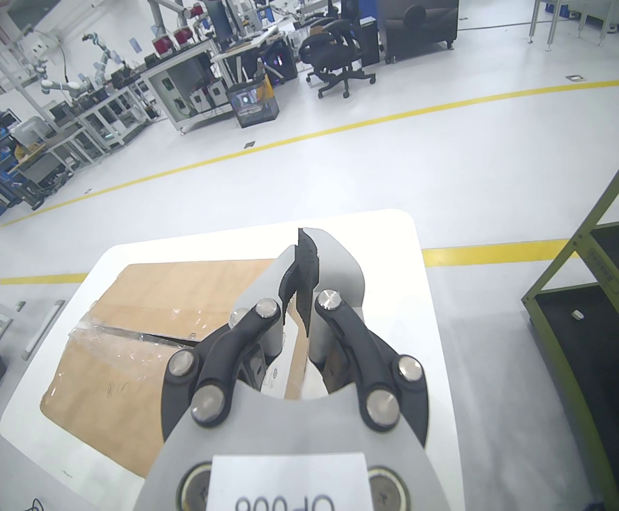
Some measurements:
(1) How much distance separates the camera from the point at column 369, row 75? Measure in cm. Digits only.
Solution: 239.0
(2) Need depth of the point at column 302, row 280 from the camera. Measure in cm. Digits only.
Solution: 10.8
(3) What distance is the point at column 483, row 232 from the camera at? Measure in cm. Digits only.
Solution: 105.2
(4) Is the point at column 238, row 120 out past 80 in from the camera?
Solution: yep
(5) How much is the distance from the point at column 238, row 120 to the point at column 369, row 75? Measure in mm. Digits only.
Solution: 1538
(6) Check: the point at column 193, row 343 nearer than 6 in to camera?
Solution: nope
